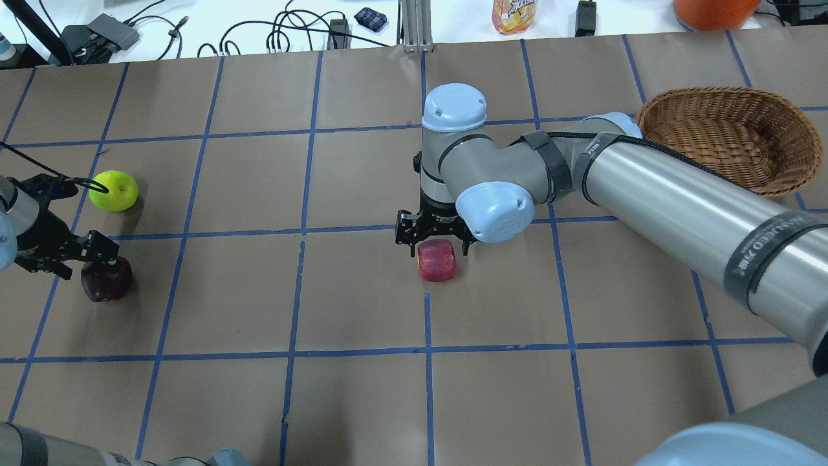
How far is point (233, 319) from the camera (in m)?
0.828
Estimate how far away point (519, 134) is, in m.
0.953
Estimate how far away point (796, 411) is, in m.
0.199
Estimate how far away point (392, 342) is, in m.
0.797
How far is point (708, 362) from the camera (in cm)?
75.2
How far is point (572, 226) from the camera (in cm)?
86.7
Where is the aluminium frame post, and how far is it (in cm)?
(415, 15), 97.3 cm
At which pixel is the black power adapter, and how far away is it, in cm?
(585, 11), 117.6 cm
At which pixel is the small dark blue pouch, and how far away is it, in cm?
(374, 21), 120.3 cm
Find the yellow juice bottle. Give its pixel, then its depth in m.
(509, 17), 1.143 m
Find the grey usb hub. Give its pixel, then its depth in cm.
(118, 32), 122.7 cm
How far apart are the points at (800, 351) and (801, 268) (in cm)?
63.3
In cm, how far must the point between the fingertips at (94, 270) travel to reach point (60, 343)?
15.6
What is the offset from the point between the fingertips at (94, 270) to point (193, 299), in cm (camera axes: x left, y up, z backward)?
-16.2, -5.6, -3.4
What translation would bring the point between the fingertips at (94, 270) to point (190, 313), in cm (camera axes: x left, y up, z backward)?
-16.1, -8.1, -2.4
